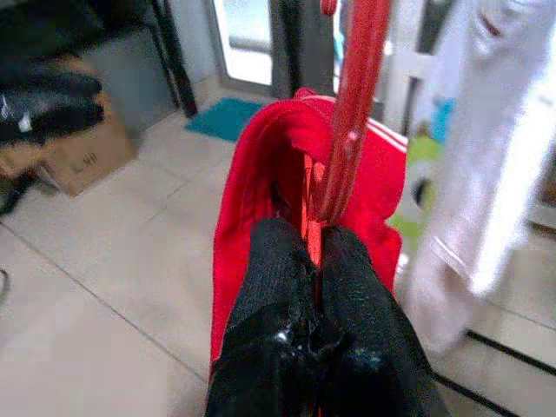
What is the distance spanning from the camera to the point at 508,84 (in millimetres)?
378

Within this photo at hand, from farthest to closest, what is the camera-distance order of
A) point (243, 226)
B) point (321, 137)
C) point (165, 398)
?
point (165, 398)
point (243, 226)
point (321, 137)

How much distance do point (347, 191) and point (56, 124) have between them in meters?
0.189

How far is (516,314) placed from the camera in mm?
890

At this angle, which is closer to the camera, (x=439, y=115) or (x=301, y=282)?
(x=301, y=282)

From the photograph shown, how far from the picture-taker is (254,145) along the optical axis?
0.124 m

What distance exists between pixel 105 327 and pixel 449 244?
90.1 cm

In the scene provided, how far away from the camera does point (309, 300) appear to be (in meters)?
0.063

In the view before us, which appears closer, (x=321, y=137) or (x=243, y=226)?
(x=321, y=137)

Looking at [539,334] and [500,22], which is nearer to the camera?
[500,22]

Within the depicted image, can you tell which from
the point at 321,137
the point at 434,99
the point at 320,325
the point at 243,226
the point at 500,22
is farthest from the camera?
the point at 434,99

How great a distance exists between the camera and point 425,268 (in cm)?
58.8

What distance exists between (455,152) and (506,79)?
12.5 cm

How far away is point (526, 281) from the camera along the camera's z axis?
3.107 feet

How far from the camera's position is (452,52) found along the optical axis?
1.543ft

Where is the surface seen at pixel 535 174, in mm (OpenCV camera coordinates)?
(263, -30, 349)

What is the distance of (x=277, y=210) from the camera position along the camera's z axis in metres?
0.139

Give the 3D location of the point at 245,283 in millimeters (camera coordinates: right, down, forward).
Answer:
(-6, 16, 69)

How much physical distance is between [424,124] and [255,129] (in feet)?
1.758

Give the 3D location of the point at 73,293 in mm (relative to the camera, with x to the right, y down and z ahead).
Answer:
(-614, 272, 1067)

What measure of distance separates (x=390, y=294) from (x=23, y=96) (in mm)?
209

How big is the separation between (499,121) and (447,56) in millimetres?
138

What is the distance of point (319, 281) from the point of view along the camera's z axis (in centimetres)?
7.2
